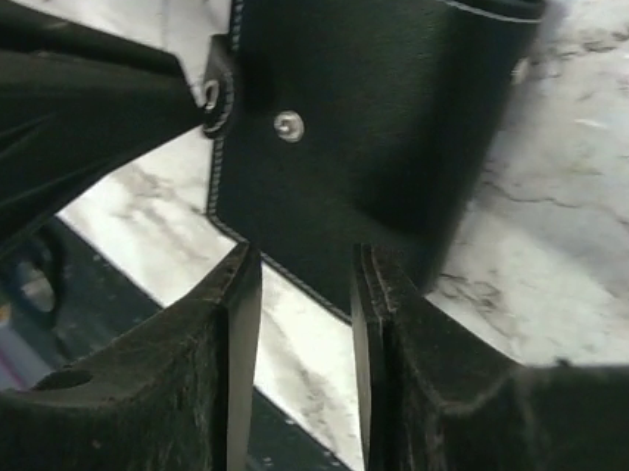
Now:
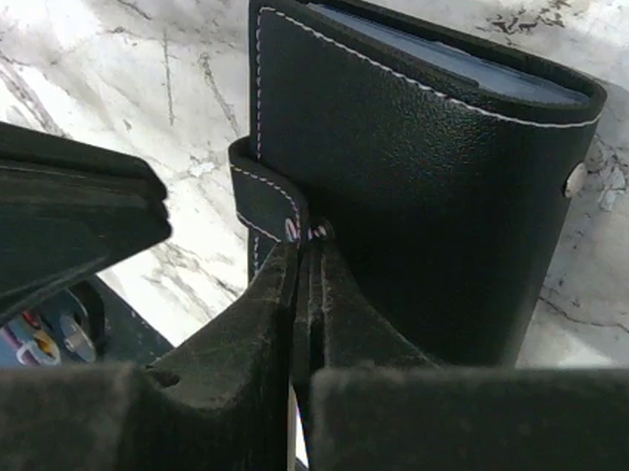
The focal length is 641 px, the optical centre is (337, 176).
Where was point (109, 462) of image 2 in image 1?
on the gripper
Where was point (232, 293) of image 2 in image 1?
[202, 218]
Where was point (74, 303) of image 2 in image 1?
[35, 249]
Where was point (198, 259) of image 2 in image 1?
[173, 187]
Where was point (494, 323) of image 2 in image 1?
[451, 190]
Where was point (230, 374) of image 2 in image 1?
on the gripper
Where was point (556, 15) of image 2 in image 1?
out of view
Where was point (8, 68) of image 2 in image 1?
out of view
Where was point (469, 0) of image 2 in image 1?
out of view
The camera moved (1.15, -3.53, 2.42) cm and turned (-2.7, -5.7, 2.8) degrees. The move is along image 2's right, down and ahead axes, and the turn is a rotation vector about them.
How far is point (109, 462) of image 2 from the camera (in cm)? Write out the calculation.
In image 1: it moves with the camera, so can't triangulate
Depth ≈ 3.0 cm
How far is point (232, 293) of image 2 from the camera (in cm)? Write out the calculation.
In image 1: (202, 218)
Lens distortion: small
Corrected for the turn = (202, 218) rotated by (2.7, 5.7, -2.8) degrees = (269, 192)
Shift in y = 192 − 293 = -101 px
Pixels from centre = 192 − 176 = 16 px
Depth = (focal length × move down − pixels from centre × move ahead) ÷ shift = (641 × (-3.53) − 16 × 2.42) ÷ (-101) = (-2262.73 − 38.72) ÷ (-101) = -2301.45 ÷ (-101) = 22.8 cm
